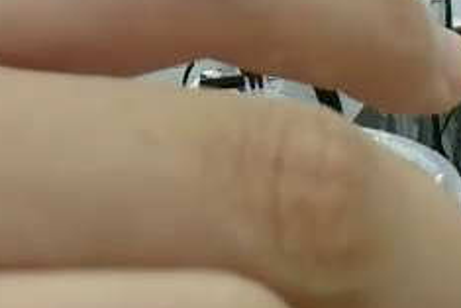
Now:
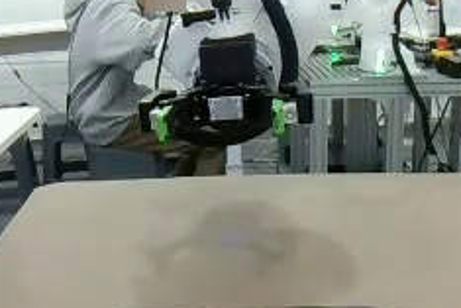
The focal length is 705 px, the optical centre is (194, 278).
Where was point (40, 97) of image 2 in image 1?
hidden
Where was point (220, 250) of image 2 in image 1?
out of view
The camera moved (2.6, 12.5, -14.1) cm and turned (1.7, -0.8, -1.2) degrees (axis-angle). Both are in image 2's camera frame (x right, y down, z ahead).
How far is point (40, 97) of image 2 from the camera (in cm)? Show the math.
In image 1: hidden, so can't triangulate
Depth ≈ 382.1 cm
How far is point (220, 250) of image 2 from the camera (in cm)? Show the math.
In image 1: out of view, so can't triangulate
Depth ≈ 68.2 cm
